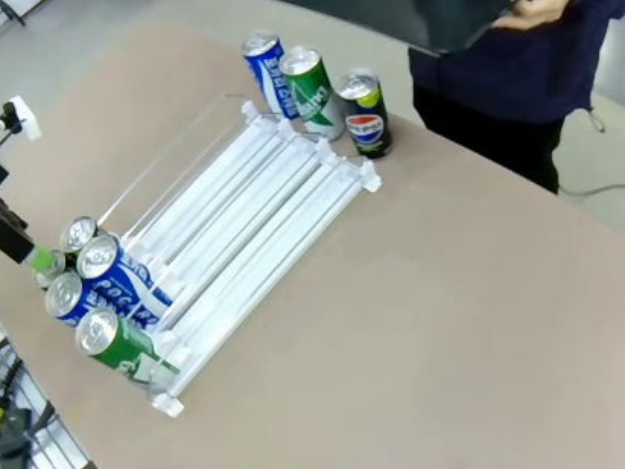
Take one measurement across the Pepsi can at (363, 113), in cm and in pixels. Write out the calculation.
Real size ≈ 4.9 cm
Opposite edges: (345, 119), (385, 107)
Size in pixels = √((385 − 345)² + (119 − 107)²) = 42 px
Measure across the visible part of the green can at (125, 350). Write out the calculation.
Real size ≈ 5.1 cm
Opposite edges: (114, 370), (139, 328)
Size in pixels = √((139 − 114)² + (370 − 328)²) = 49 px
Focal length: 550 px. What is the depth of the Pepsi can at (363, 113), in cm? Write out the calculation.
Depth = focal length × real size ÷ size in pixels = 550 × 4.9 ÷ 42 = 64.2 cm
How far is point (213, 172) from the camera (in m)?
0.748
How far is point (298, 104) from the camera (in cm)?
66.5
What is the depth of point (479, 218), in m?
0.616
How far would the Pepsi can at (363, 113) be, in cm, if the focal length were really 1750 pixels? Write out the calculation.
Depth = focal length × real size ÷ size in pixels = 1750 × 4.9 ÷ 42 = 204.2 cm
